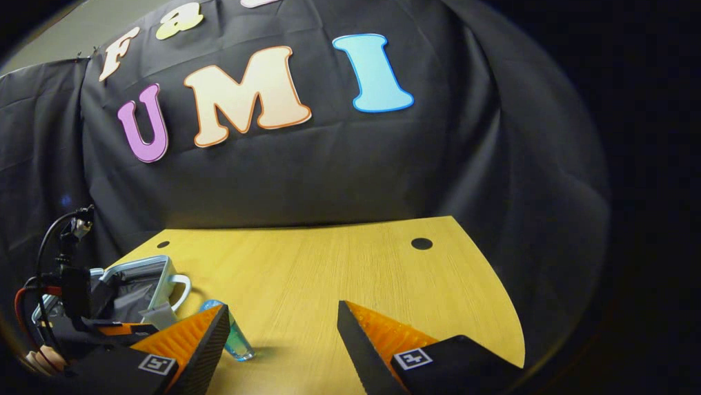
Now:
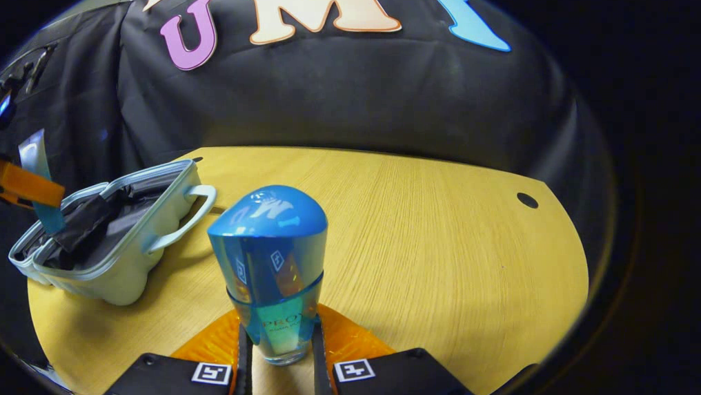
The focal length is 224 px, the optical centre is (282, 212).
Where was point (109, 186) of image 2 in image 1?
[105, 272]
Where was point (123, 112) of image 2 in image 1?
[91, 192]
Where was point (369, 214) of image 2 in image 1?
[288, 284]
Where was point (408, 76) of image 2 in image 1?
[317, 164]
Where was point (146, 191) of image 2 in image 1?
[135, 276]
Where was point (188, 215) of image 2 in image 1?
[173, 294]
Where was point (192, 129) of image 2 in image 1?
[156, 214]
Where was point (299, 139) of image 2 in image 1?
[242, 223]
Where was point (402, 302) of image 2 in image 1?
[305, 335]
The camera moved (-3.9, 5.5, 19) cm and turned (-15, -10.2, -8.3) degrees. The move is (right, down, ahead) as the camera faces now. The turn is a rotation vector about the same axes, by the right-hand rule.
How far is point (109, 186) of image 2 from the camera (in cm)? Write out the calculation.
Match in image 1: (105, 272)
Lens distortion: too large to triangulate
Estimated depth: about 38.7 cm
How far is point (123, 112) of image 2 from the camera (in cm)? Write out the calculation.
Match in image 1: (91, 192)
Lens distortion: too large to triangulate
Estimated depth: about 84.7 cm
